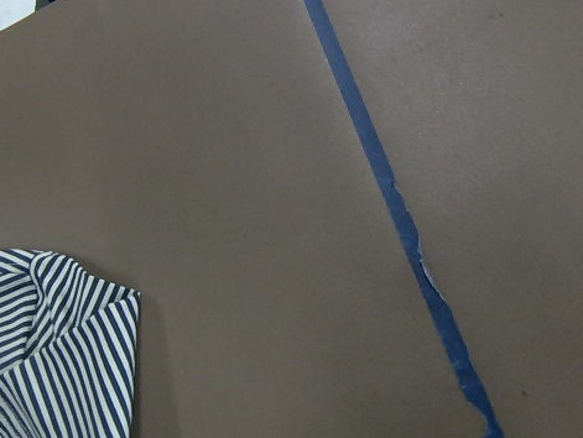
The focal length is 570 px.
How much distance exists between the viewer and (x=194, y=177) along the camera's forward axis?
0.347 m

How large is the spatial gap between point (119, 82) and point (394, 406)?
0.861 ft

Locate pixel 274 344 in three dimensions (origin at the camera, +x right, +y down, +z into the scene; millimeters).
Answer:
(-9, 68, 312)

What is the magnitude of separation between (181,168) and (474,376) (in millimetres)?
202

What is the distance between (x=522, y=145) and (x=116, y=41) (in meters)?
0.268

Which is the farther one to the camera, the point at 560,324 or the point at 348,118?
the point at 348,118

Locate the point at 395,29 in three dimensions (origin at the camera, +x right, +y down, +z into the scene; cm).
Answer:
(6.1, -11.2, 33.2)

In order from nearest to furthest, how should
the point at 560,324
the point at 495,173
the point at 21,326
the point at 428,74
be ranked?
the point at 560,324 < the point at 495,173 < the point at 428,74 < the point at 21,326

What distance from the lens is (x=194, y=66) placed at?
36.4 cm

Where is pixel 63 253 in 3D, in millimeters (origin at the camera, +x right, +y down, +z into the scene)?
(-143, 21, 362)

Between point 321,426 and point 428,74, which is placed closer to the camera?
point 321,426

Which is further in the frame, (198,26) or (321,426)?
(198,26)

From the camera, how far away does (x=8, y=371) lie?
33.1cm

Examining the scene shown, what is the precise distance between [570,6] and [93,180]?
29.9 centimetres

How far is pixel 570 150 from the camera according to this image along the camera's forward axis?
292 millimetres

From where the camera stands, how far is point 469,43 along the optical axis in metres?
0.318

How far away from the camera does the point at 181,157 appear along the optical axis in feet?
1.156

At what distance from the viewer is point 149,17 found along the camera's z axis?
1.250 feet

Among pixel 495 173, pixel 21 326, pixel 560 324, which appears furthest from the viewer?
pixel 21 326

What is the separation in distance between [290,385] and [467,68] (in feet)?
0.648

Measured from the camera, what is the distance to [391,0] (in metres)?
0.336

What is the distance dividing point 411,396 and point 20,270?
242 mm

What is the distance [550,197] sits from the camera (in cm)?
29.0
